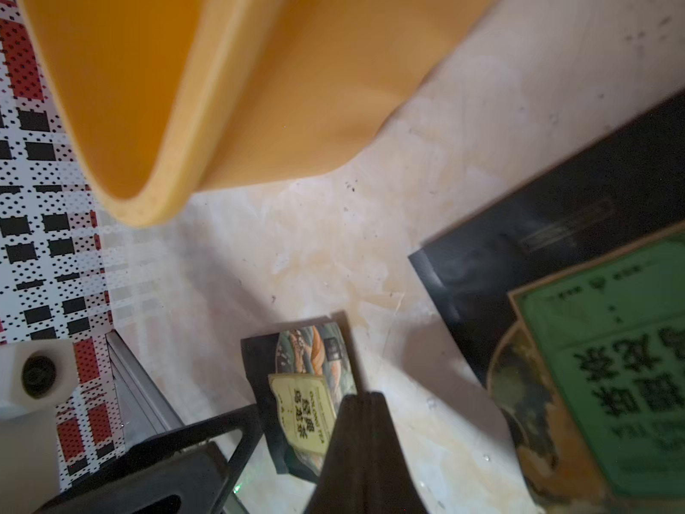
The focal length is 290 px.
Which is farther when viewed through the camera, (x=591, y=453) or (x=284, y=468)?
(x=284, y=468)

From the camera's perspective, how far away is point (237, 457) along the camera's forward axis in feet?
0.59

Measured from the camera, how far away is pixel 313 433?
0.494ft

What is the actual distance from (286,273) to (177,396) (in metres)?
0.23

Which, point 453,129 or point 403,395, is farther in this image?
point 403,395

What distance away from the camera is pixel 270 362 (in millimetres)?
168

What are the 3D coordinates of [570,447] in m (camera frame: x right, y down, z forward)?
(0.061, 0.048, 0.074)

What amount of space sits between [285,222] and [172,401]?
269 millimetres

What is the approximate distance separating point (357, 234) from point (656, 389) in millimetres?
90

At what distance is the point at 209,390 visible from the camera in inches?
9.45

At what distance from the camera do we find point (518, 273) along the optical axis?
77mm

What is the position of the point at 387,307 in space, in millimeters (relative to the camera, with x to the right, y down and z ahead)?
(18, 18, 111)

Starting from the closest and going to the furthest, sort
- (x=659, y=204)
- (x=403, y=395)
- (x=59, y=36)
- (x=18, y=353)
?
(x=659, y=204) → (x=59, y=36) → (x=403, y=395) → (x=18, y=353)

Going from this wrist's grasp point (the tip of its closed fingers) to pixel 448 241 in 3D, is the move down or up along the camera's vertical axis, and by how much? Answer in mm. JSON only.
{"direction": "up", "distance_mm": 54}

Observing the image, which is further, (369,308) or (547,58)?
(369,308)

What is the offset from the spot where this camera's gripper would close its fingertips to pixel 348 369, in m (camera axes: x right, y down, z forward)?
(-0.003, -0.003, 0.033)

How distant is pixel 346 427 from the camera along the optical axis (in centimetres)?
7.8

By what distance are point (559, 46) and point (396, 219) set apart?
59mm

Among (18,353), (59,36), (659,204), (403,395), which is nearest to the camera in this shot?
(659,204)

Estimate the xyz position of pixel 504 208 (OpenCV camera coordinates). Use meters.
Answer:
(0.045, -0.012, 0.077)

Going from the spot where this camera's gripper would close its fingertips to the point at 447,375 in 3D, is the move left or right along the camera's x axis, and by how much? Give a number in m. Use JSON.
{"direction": "right", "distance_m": 0.031}

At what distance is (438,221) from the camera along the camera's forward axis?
3.57 inches

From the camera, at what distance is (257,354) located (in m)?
0.18

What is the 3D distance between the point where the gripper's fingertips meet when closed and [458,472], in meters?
0.04

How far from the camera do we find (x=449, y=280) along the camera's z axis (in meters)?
0.09

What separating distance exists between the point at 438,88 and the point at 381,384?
0.10 m

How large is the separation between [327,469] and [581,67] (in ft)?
0.34
